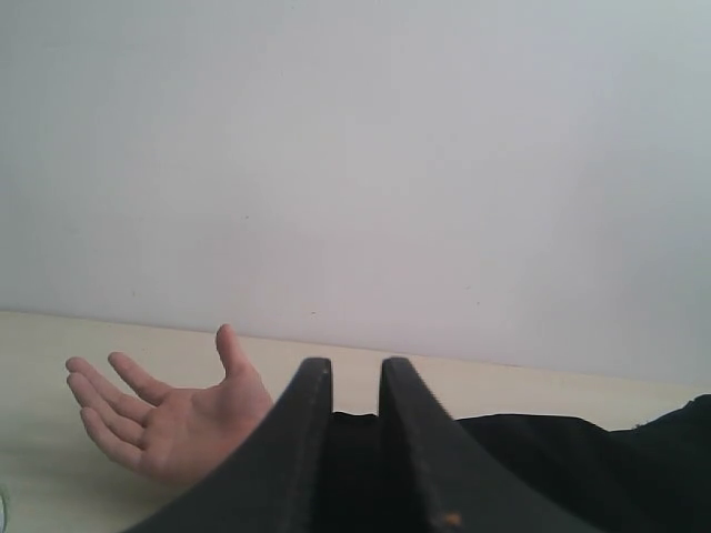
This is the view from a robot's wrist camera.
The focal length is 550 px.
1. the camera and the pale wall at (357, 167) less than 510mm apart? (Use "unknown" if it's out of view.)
No.
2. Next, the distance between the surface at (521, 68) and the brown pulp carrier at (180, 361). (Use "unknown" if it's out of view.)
unknown
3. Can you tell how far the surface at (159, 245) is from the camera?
728mm.
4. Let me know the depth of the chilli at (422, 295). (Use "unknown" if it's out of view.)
unknown
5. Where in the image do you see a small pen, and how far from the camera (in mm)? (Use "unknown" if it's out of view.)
unknown
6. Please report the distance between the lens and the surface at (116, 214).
723mm.
